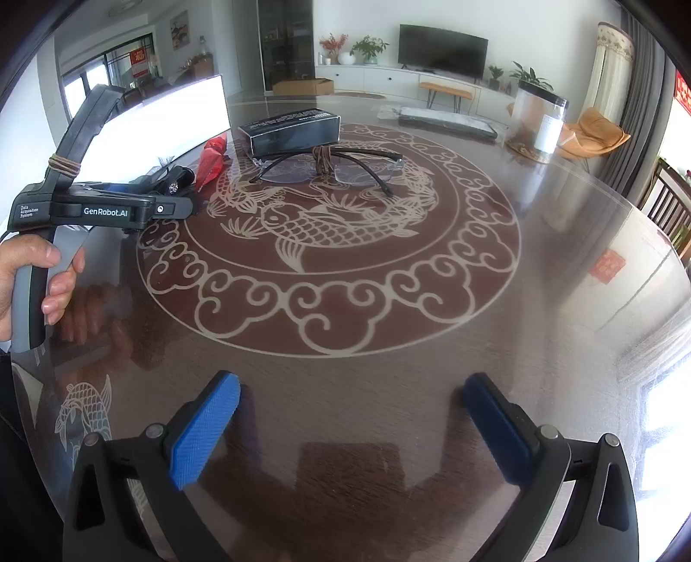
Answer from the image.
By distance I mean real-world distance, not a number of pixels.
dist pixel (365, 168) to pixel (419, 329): 153mm
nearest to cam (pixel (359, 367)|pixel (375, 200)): pixel (359, 367)
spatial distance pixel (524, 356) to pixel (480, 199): 150mm
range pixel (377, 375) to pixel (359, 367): 9mm
